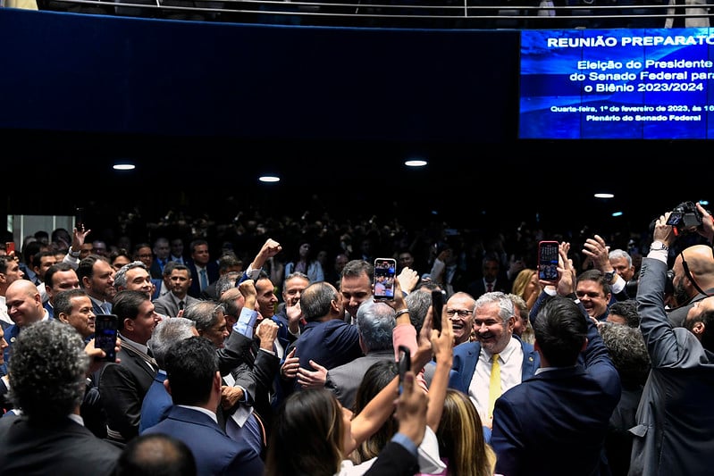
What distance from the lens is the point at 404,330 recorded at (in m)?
3.69

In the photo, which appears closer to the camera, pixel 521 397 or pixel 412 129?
pixel 521 397

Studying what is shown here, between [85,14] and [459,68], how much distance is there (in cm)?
437

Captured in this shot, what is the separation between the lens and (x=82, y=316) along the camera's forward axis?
5.31 m

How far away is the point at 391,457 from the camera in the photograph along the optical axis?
8.10ft

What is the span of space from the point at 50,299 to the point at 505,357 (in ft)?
12.5

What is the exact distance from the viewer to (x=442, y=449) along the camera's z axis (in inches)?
130

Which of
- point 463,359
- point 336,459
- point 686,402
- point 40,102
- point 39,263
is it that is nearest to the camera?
point 336,459

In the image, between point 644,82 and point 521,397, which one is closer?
point 521,397

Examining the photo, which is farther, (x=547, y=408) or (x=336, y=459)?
(x=547, y=408)

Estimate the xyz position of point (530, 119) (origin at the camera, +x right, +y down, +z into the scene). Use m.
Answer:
(2.00, -1.37, 10.34)

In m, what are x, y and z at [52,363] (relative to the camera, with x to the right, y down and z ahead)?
(-1.00, 0.41, 2.93)

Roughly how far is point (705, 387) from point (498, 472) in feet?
3.66

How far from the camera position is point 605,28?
11.0 meters

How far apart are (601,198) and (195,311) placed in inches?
529

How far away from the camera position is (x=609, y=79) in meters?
10.3

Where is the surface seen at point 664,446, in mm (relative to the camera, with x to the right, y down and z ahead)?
(1454, 985, 4234)

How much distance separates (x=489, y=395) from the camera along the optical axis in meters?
4.99

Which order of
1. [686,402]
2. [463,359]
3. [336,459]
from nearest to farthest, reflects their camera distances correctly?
[336,459] < [686,402] < [463,359]

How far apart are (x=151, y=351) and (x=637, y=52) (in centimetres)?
745

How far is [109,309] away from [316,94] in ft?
14.2

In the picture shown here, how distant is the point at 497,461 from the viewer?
3824mm

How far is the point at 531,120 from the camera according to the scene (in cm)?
1034
